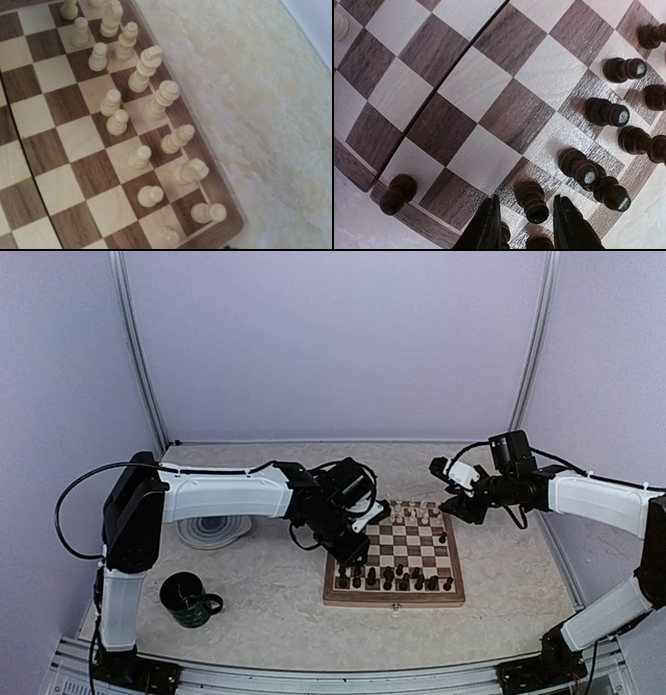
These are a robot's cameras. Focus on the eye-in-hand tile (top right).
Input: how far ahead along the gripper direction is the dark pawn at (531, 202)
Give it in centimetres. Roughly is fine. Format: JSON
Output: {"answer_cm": 1}
